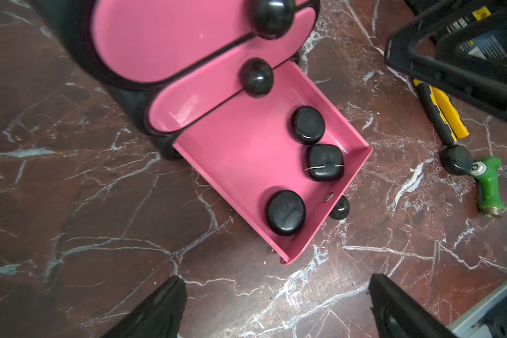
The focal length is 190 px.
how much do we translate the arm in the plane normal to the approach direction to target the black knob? 1.7 centimetres to the left and 8.1 centimetres up.
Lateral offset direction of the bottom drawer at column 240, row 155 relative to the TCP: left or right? Going by the photo, left.
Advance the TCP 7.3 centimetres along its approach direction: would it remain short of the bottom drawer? yes
